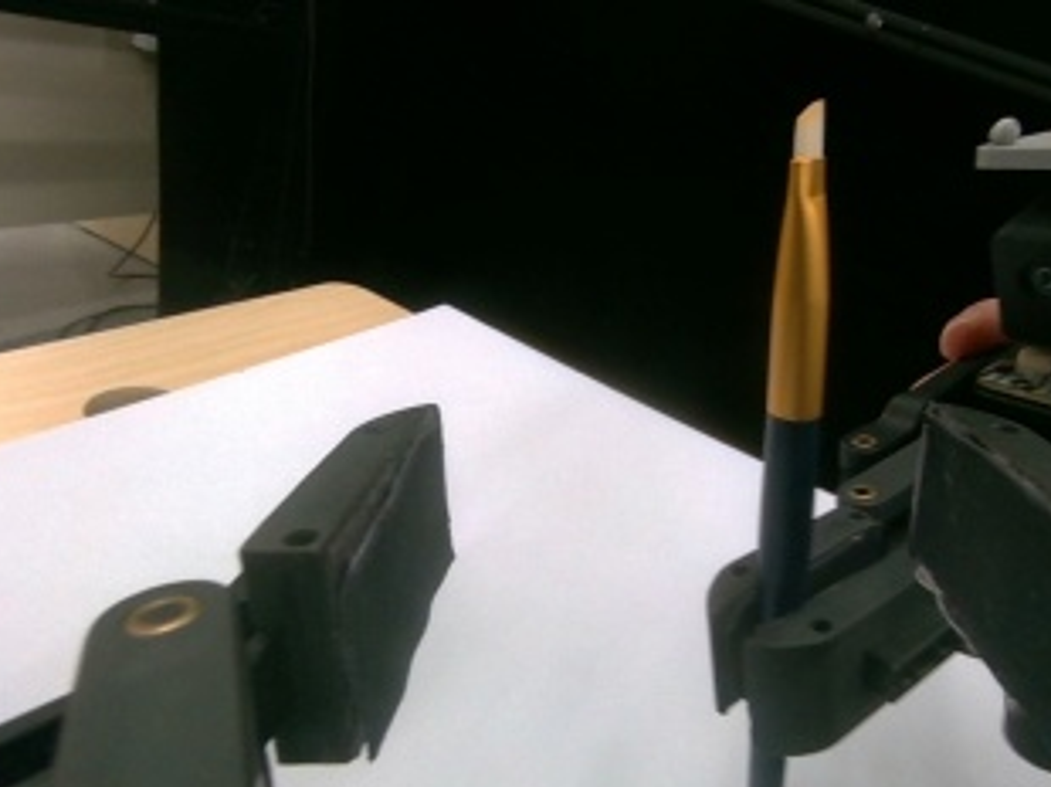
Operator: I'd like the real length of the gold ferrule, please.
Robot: Around 0.035 m
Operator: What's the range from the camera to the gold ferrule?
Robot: Around 0.097 m
